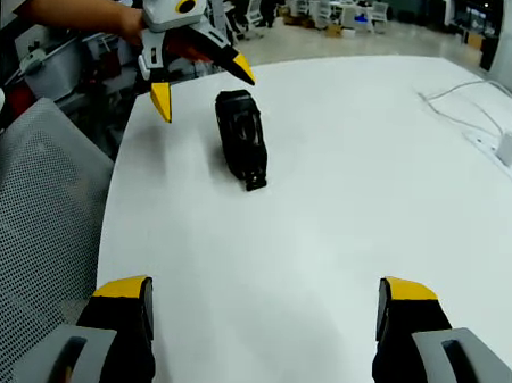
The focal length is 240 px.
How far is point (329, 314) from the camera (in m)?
0.156
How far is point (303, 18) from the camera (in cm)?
393.1
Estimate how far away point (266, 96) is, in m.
0.424
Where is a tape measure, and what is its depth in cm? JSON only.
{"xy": [242, 136], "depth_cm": 25.8}
